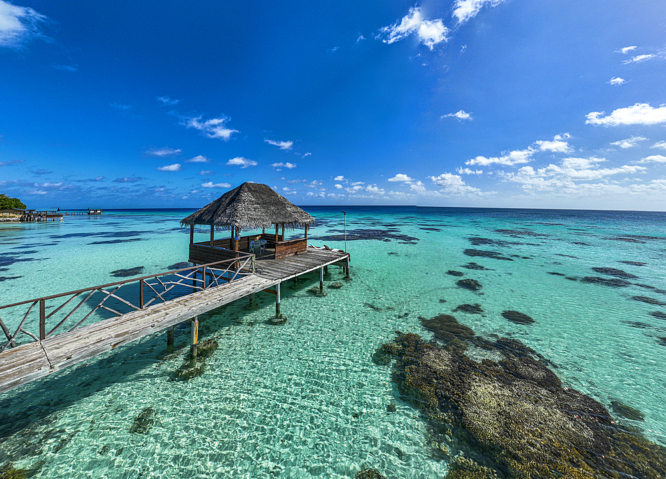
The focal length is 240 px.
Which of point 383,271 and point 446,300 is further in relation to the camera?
point 383,271

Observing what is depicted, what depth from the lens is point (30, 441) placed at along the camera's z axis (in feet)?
16.7

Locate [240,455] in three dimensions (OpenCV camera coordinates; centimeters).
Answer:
(-195, 454, 502)

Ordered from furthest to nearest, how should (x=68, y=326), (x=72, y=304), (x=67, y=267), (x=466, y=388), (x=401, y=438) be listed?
(x=67, y=267) → (x=72, y=304) → (x=68, y=326) → (x=466, y=388) → (x=401, y=438)

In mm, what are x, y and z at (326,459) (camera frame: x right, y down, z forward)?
(-146, 4611, 5000)

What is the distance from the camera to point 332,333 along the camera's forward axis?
955cm

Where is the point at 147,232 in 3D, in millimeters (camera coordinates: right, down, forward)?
(-33246, -1253, 42781)

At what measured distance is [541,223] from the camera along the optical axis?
231ft

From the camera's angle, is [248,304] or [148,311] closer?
[148,311]

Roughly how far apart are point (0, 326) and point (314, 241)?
94.6 ft

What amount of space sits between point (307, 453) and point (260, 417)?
1466 mm

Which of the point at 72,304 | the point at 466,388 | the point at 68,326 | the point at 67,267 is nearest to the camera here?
the point at 466,388

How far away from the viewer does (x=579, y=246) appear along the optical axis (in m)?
31.8

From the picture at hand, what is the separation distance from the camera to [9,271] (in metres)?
17.2

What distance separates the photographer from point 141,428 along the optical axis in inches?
215

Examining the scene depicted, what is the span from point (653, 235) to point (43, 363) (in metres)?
79.1

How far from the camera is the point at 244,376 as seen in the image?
7.15 metres

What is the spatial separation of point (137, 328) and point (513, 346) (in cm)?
1219

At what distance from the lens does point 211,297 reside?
841 cm

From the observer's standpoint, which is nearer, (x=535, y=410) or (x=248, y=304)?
(x=535, y=410)

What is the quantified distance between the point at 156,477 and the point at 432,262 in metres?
21.6

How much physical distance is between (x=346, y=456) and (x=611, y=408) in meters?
7.04

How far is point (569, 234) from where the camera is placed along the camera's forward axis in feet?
146
